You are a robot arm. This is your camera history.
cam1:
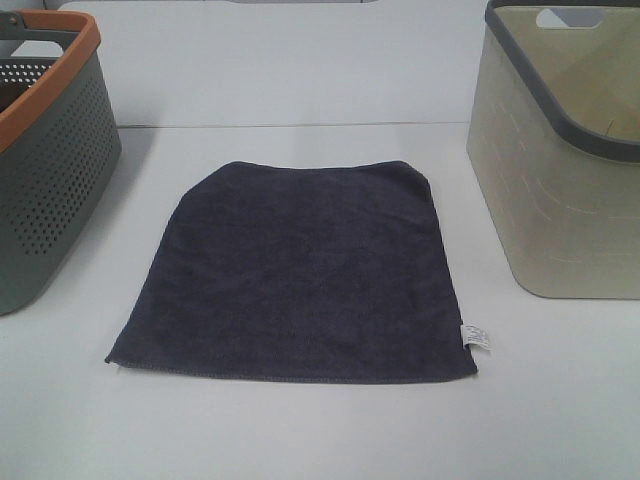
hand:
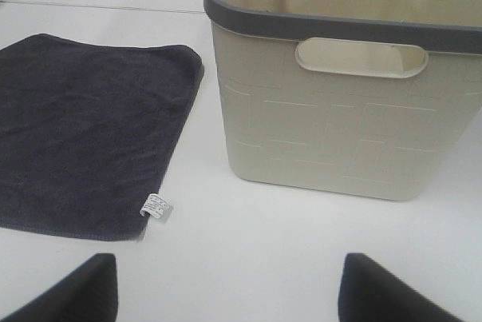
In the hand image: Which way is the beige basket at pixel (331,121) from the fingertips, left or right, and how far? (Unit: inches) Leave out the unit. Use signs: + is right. +3.6
